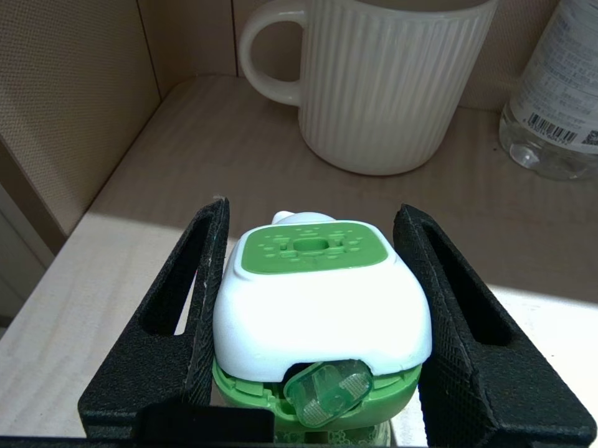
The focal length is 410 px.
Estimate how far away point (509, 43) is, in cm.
24.4
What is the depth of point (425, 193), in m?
0.23
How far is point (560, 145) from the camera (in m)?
0.23
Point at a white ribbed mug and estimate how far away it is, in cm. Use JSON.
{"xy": [390, 56], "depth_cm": 18.4}
